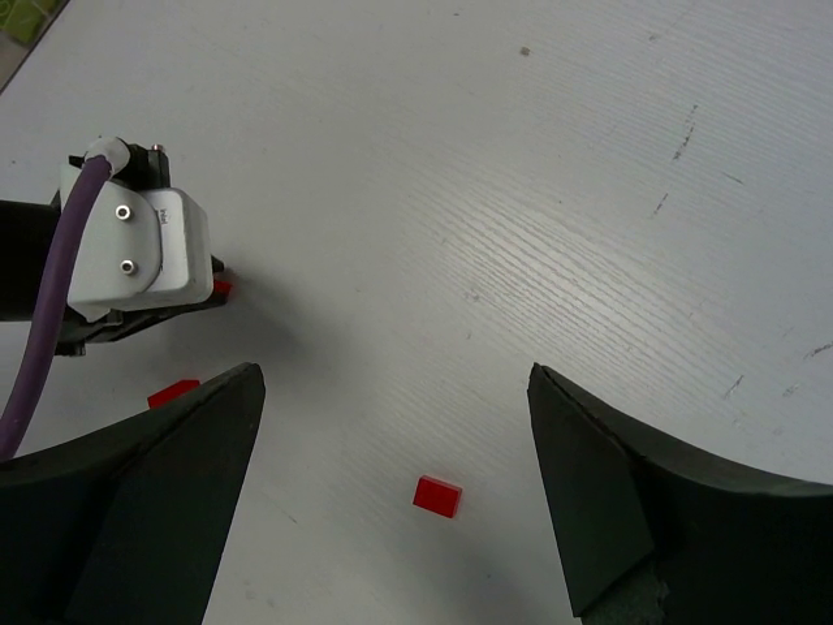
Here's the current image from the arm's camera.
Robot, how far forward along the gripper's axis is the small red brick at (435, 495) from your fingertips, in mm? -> approximately 24 millimeters
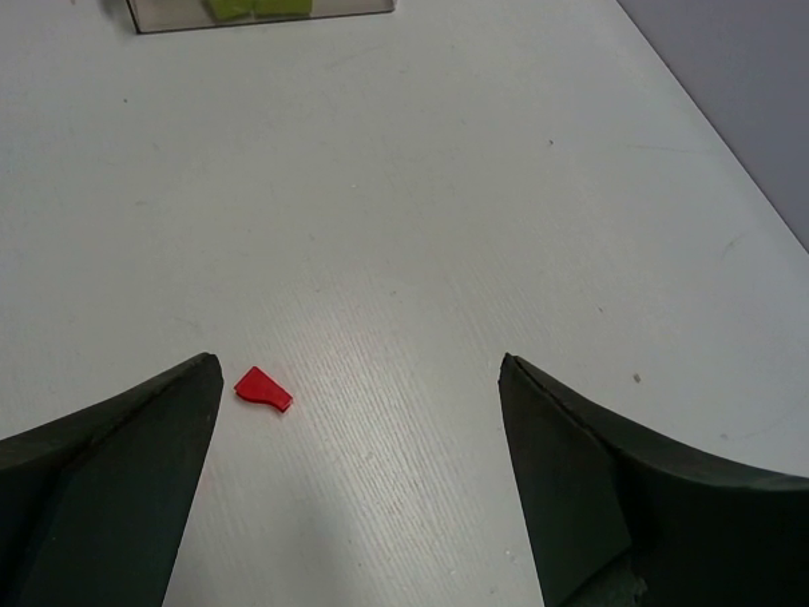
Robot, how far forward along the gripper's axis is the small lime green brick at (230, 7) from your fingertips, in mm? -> approximately 383 millimeters
